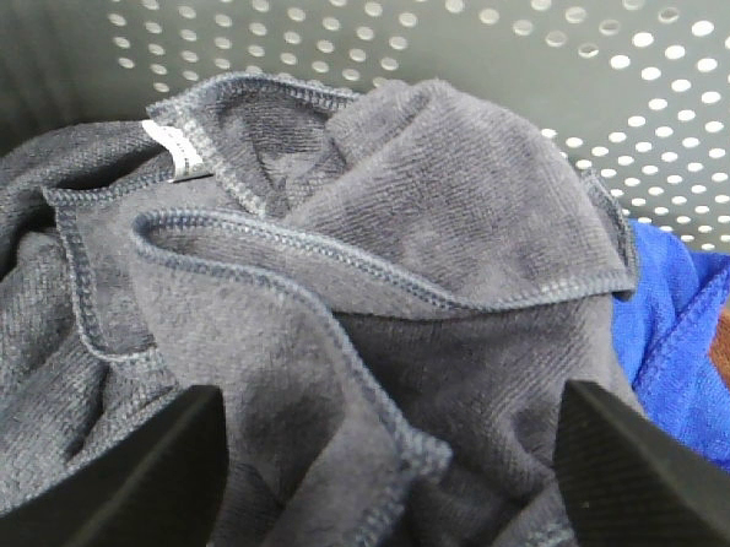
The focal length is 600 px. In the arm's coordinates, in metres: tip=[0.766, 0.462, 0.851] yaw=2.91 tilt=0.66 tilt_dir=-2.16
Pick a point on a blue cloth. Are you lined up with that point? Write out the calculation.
Blue cloth: pixel (664, 328)
Spot straight below the gripper: (389, 426)
Offset right in the picture: about 0.114 m
Offset up in the picture: about 0.033 m
Picture right, in the arm's axes = (cos(yaw), sin(yaw)) = (cos(2.91), sin(2.91)) = (-0.973, 0.230)
Picture up, in the arm's axes = (-sin(yaw), cos(yaw)) = (-0.230, -0.973)
Move = offset right * picture right + offset up * picture up = 0.114 * (-0.973, 0.230) + 0.033 * (-0.230, -0.973) = (-0.119, -0.006) m
Goal = tip + move = (0.766, 0.462) + (-0.119, -0.006) = (0.647, 0.456) m
Length of the move = sqrt((-0.119)^2 + (-0.006)^2) = 0.119 m
Lined up (within 0.02 m)? 0.119 >= 0.02, so no
